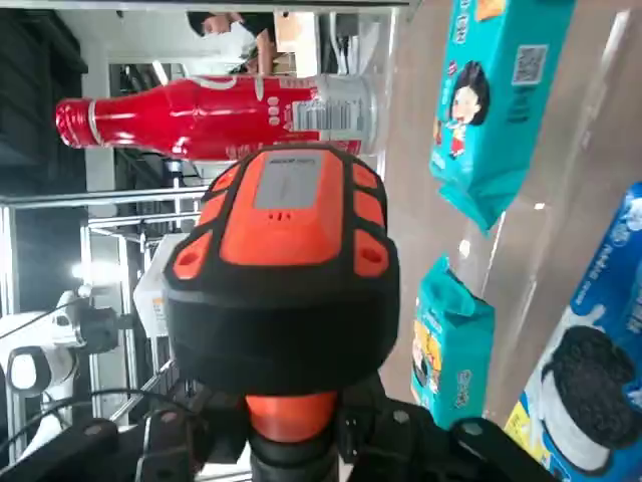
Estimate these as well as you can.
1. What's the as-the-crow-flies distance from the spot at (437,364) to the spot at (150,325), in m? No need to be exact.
0.19 metres
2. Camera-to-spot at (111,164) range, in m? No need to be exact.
5.43 metres
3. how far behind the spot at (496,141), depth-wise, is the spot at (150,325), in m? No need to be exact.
0.08 metres
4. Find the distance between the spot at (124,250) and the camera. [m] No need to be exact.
3.20 metres
